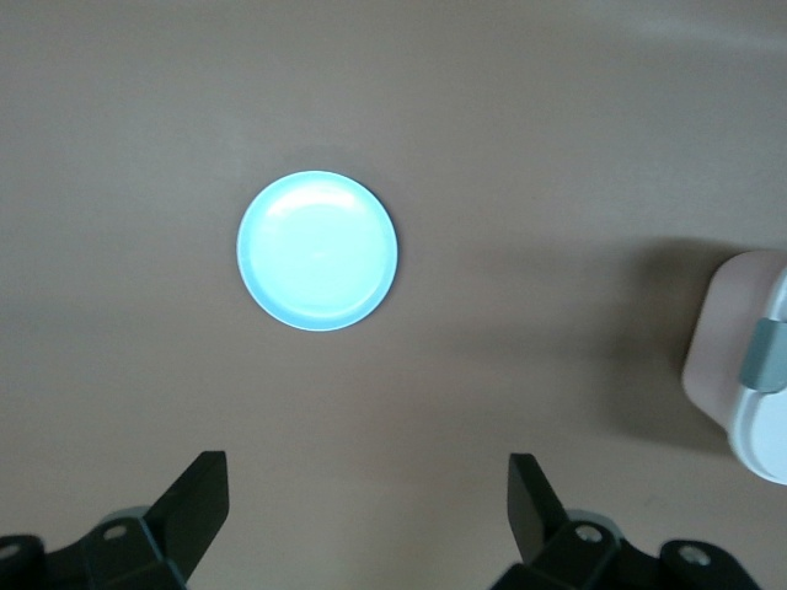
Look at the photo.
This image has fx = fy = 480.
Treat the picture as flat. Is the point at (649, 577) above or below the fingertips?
In the picture, the point at (649, 577) is below the fingertips.

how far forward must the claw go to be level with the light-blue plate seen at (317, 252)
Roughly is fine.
Around 412 mm forward.

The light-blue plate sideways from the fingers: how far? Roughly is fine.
Maybe 85 mm left.

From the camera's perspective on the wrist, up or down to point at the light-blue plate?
It has to go up to point at the light-blue plate.

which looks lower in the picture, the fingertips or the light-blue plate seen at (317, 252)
The fingertips are lower in the picture.

